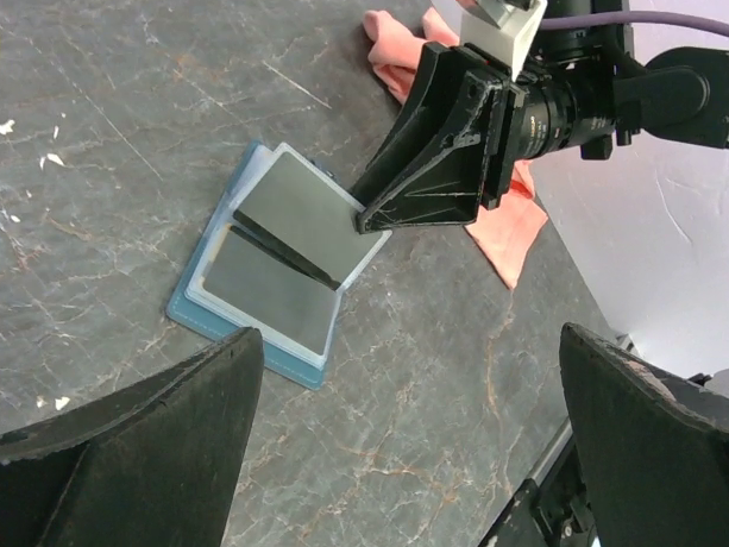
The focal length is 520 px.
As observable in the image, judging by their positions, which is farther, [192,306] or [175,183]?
[175,183]

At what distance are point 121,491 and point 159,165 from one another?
10.92 inches

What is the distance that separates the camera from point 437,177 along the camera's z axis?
1.097 feet

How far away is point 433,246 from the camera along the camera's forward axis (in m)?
0.483

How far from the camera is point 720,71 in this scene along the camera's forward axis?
0.291 metres

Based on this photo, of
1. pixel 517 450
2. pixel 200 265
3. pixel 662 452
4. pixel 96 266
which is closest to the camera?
pixel 662 452

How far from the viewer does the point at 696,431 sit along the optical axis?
0.073 metres

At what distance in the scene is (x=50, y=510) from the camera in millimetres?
67

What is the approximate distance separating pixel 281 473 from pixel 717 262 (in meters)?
0.615

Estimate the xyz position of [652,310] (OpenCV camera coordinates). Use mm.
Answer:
(408, 53, 689)

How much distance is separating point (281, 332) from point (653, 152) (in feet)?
1.858

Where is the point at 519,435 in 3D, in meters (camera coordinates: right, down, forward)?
(0.139, 0.145, 0.448)

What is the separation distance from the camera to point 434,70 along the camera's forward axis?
0.321 meters

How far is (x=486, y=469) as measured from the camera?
1.320ft

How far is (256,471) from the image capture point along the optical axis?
28.3cm

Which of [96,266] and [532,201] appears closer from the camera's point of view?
[96,266]

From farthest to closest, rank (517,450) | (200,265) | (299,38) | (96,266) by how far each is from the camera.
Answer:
(299,38)
(517,450)
(200,265)
(96,266)

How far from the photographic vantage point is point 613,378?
104 mm

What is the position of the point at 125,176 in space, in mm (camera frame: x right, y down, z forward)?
(-136, -55, 308)

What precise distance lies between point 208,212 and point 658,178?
22.76 inches

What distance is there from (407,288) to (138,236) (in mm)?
213

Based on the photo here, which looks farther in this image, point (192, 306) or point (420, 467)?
point (420, 467)

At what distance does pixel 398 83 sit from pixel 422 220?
242 mm
